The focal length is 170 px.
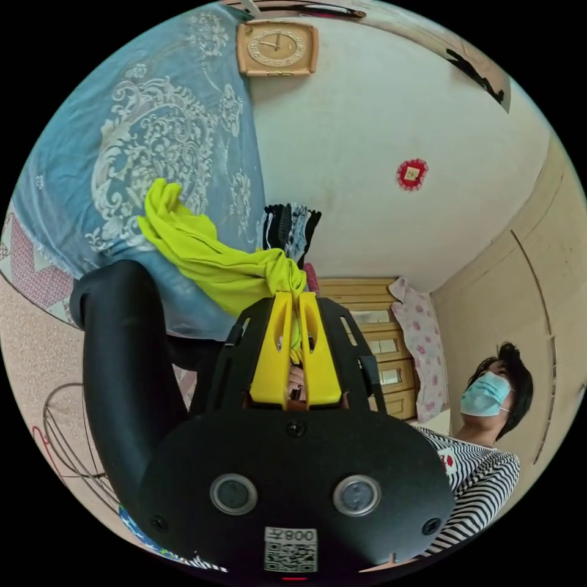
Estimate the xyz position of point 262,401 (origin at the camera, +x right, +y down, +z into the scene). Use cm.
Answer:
(-1.4, 4.1, 6.1)

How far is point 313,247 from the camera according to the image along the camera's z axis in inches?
77.29

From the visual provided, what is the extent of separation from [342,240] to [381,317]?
1.258 meters

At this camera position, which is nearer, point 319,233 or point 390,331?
point 319,233

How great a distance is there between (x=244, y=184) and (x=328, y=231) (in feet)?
3.627

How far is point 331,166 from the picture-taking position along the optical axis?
105.9cm

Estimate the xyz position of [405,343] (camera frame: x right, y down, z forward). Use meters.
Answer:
(1.491, 0.617, 2.042)

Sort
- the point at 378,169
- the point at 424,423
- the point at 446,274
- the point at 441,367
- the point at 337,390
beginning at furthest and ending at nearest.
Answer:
the point at 446,274, the point at 441,367, the point at 424,423, the point at 378,169, the point at 337,390

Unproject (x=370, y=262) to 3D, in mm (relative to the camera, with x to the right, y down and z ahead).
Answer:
(994, -504, 2190)

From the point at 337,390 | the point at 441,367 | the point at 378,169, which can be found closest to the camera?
the point at 337,390

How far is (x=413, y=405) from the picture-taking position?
1779 millimetres

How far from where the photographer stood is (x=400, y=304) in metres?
2.313

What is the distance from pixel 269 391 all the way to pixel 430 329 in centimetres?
293.6

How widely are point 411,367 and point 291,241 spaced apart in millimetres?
2311

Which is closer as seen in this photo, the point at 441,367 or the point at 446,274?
the point at 441,367

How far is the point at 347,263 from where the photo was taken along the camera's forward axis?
2.244 m

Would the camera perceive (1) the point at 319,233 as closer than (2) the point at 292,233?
No

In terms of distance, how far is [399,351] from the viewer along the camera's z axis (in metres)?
2.115

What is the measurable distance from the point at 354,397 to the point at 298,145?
139.8cm

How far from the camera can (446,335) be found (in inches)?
93.76

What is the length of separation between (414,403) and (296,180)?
2963 mm

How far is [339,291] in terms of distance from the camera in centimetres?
244.3

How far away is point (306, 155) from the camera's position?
986 mm
